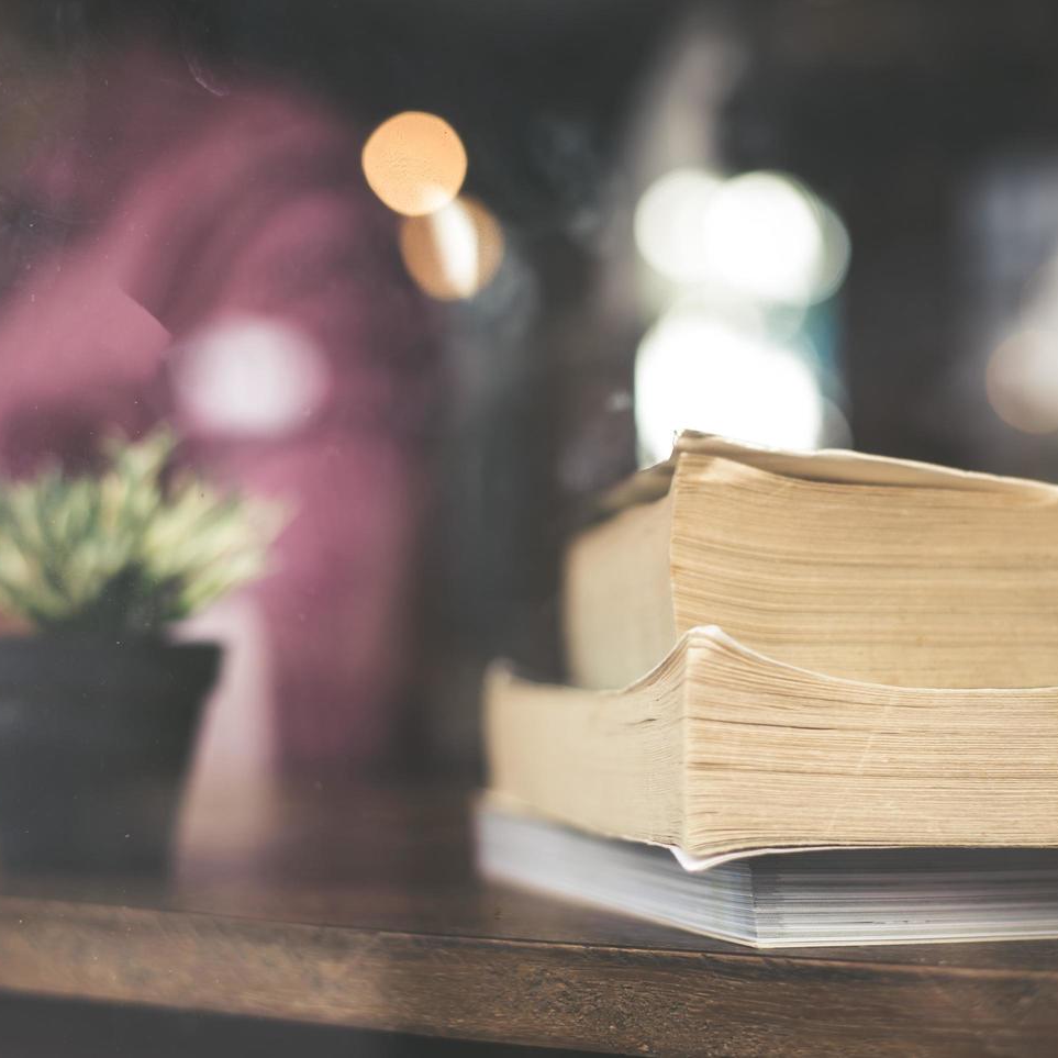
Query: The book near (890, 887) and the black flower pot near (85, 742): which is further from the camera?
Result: black flower pot
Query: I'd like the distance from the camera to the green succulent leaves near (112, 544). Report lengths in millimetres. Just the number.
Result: 602
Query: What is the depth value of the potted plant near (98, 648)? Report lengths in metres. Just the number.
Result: 0.591
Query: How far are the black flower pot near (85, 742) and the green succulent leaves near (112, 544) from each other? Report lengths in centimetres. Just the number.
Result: 6.5
